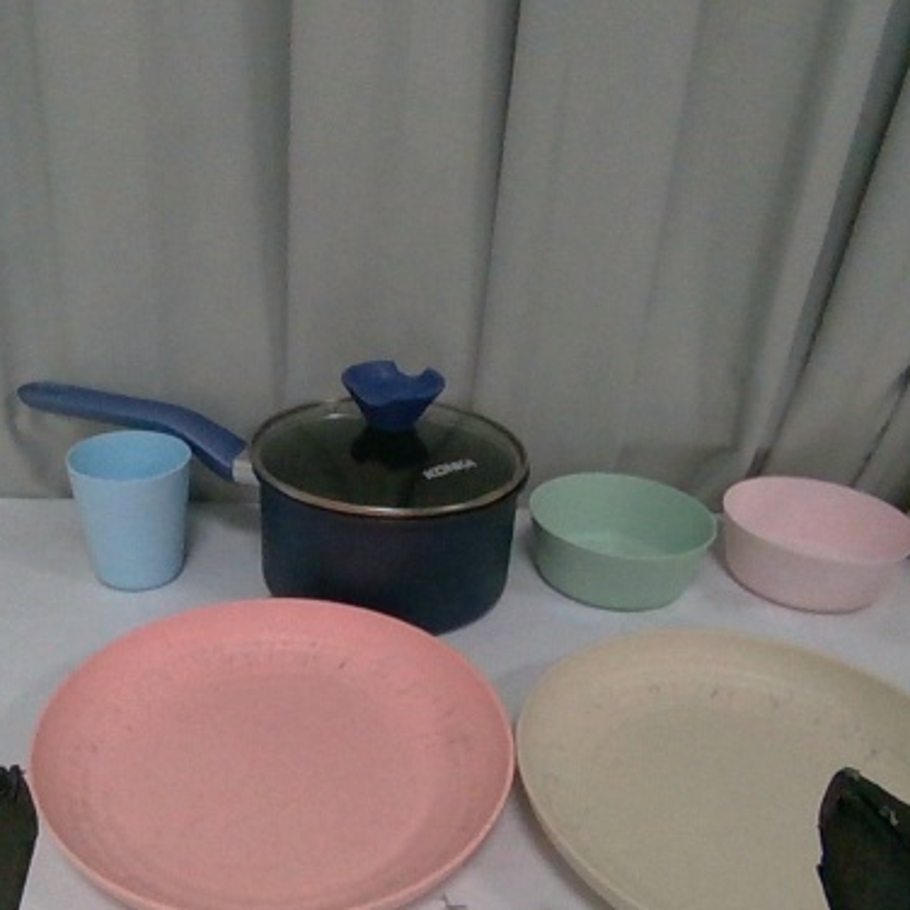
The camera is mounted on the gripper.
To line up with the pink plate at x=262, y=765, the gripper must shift left.
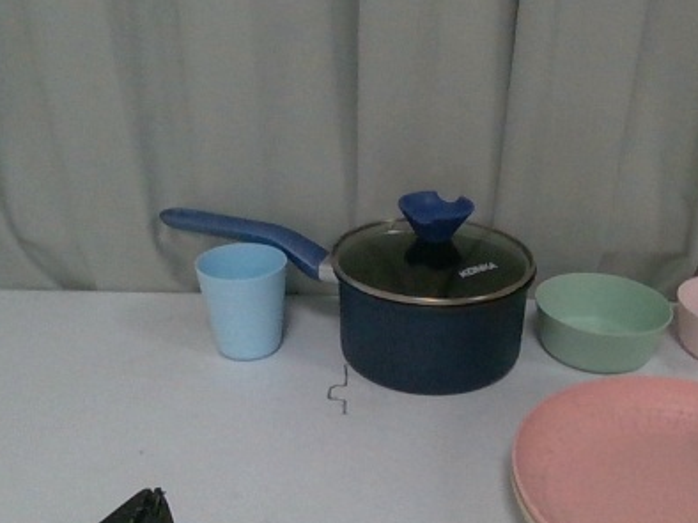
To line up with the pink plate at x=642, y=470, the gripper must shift right.
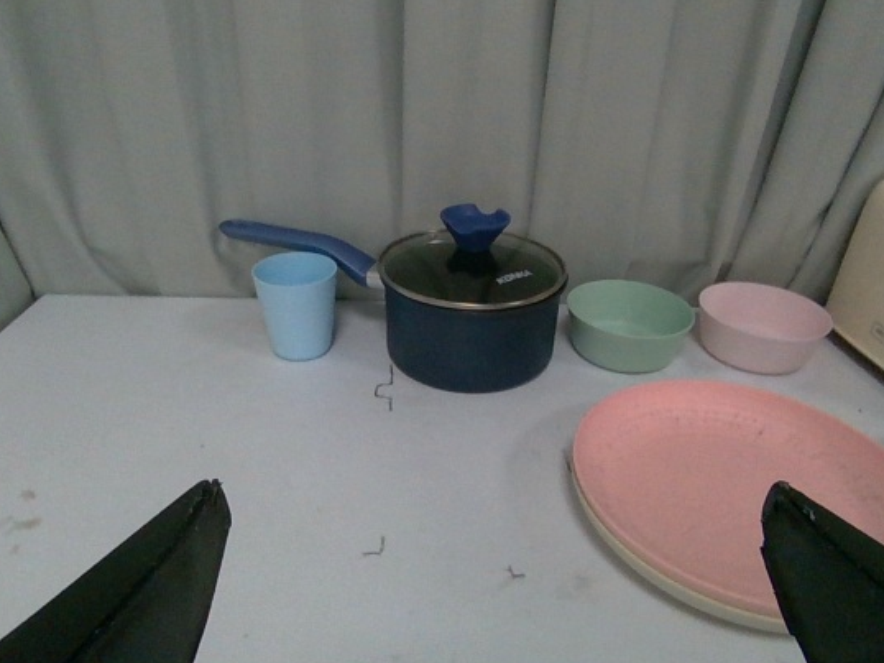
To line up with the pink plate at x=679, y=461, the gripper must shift right.
